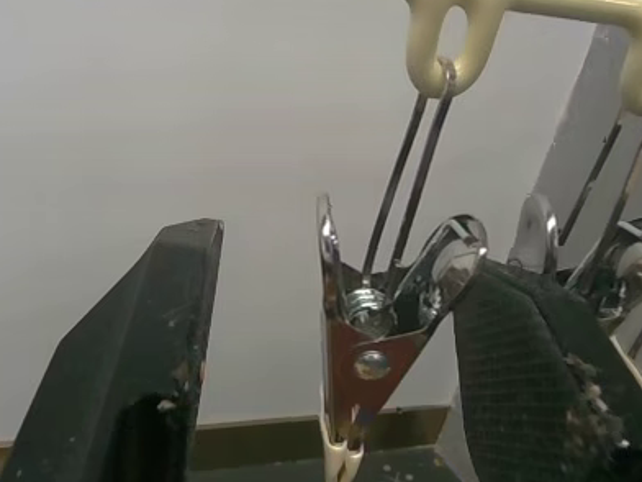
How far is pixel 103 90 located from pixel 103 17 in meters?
0.069

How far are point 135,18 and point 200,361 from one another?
54.8 centimetres

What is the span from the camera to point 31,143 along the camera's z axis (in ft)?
1.922

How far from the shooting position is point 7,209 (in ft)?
2.011

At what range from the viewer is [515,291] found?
0.087 meters

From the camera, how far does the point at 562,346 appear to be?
0.074 m

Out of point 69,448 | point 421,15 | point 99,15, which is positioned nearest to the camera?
point 69,448

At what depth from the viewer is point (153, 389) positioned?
0.206 feet

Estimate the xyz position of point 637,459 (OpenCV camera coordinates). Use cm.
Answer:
(3.1, 2.1, 6.4)

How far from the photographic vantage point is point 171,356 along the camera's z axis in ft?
0.218

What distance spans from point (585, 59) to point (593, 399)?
73.1 cm

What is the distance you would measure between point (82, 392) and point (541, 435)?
0.165 ft

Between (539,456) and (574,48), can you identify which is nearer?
(539,456)

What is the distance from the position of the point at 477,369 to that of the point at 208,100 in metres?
0.557

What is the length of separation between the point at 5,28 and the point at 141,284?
0.543m

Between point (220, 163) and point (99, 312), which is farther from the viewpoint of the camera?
point (220, 163)

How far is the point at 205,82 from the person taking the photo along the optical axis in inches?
23.85

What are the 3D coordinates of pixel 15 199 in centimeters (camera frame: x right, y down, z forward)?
(-29.9, -4.0, 61.0)

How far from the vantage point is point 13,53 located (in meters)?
0.538

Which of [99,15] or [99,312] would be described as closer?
[99,312]

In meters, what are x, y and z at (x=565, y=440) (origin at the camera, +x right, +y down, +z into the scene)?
(0.026, 0.021, 0.069)

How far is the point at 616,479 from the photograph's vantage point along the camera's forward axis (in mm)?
65

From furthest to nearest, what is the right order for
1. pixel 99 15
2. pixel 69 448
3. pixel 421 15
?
pixel 99 15, pixel 421 15, pixel 69 448
